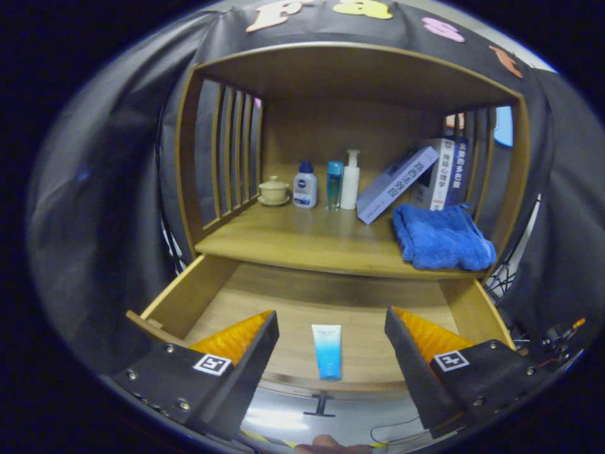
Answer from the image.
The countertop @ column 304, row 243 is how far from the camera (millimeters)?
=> 370 millimeters.
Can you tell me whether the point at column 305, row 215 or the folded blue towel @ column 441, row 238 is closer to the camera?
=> The folded blue towel @ column 441, row 238.
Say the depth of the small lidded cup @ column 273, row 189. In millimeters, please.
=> 536 millimeters.
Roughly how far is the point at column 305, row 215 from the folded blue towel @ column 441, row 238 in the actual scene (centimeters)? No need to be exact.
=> 32 centimeters.
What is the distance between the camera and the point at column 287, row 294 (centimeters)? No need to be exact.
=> 40 centimeters.
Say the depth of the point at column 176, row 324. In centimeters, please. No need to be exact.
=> 26 centimeters.
